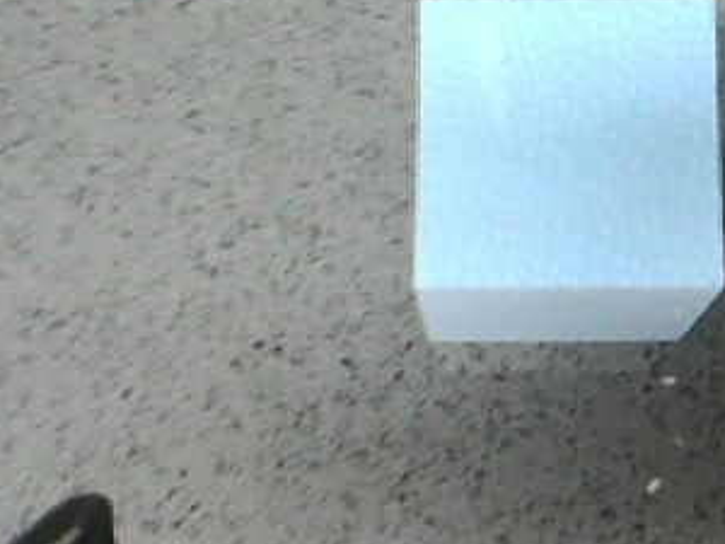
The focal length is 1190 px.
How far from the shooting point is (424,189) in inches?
9.09

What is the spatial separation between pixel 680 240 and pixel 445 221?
4.5cm

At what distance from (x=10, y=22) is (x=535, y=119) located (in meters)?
0.153

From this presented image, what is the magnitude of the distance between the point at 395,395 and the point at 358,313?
2.2 cm

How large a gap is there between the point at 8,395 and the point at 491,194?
0.437 feet

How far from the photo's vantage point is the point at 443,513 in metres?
0.276

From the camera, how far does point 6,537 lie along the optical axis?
28.5cm

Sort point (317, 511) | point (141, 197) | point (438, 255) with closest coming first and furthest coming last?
1. point (438, 255)
2. point (317, 511)
3. point (141, 197)

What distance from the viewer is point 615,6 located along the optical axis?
23.6 cm

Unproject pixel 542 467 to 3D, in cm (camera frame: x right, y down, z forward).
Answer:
(4.2, 4.6, 27.6)

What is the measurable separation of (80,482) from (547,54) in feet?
0.481

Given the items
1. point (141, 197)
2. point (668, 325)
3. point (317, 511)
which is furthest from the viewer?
point (141, 197)

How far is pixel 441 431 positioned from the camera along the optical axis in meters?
0.280

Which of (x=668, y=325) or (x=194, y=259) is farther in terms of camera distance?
(x=194, y=259)

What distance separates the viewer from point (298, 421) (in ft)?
0.933

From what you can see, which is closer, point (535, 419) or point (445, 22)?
point (445, 22)

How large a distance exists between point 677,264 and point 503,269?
33 millimetres

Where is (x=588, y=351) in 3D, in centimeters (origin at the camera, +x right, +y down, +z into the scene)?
(5.4, 1.9, 28.1)

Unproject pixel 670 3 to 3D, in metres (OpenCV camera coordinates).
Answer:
(0.062, -0.054, 0.235)

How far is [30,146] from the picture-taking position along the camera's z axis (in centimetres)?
30.7

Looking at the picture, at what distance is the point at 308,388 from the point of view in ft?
0.939

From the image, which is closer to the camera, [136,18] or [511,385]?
[511,385]

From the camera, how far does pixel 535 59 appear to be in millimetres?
235
